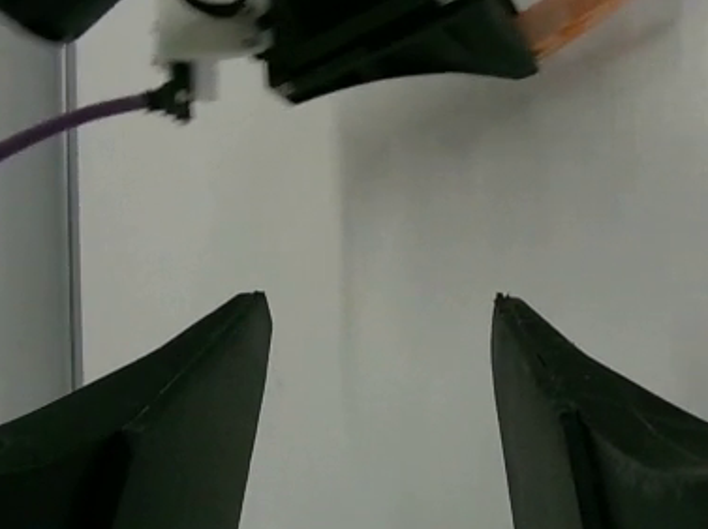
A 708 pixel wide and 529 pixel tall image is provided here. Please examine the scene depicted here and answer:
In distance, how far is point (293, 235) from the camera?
50.5 cm

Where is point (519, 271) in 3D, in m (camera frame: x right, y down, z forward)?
(0.092, 0.004, 0.405)

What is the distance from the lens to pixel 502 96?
404mm

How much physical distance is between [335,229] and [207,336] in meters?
0.36

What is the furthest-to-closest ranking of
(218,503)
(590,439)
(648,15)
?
(648,15) > (218,503) > (590,439)

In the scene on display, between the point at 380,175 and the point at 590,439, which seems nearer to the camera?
the point at 590,439

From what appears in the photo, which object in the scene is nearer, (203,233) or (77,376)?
(203,233)

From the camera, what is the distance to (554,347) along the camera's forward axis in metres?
0.11

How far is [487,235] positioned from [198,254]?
24.4cm

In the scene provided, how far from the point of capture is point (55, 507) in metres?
0.07

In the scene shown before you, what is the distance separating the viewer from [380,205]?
18.11 inches

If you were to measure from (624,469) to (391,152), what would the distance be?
0.40 metres

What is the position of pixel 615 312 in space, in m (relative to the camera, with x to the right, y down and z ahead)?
(0.136, 0.025, 0.375)

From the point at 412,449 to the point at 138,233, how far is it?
11.53 inches

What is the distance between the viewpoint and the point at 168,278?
588mm

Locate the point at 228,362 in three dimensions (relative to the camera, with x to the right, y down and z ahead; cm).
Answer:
(-2.1, 1.6, 12.4)

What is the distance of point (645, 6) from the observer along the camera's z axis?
35.2 cm

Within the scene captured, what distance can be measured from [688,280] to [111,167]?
46.4cm

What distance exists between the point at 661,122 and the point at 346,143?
19.8 centimetres

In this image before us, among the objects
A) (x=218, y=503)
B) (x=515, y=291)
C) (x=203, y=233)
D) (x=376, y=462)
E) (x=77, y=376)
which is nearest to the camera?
(x=218, y=503)

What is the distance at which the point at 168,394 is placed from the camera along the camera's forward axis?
96 mm

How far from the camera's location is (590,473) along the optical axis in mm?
73

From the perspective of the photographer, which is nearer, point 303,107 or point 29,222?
point 303,107
